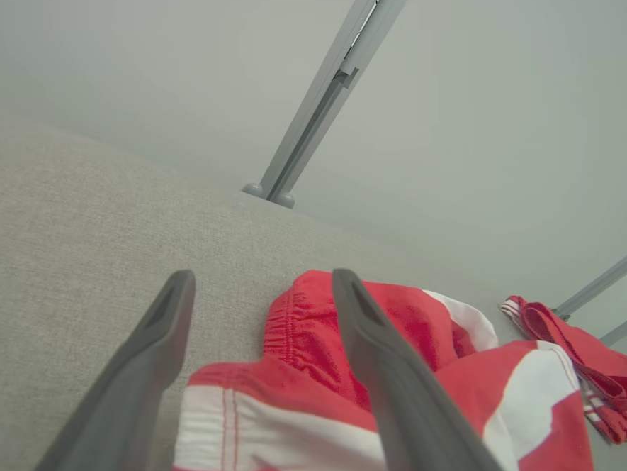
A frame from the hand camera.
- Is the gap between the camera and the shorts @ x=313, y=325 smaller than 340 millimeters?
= Yes
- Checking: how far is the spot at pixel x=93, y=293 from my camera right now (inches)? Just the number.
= 6.7
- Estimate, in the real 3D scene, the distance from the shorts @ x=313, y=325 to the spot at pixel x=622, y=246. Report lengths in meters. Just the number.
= 1.185
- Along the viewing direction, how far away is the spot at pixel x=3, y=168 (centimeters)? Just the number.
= 20.7
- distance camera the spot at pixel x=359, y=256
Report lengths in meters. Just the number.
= 0.375
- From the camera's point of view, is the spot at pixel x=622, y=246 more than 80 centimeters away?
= Yes
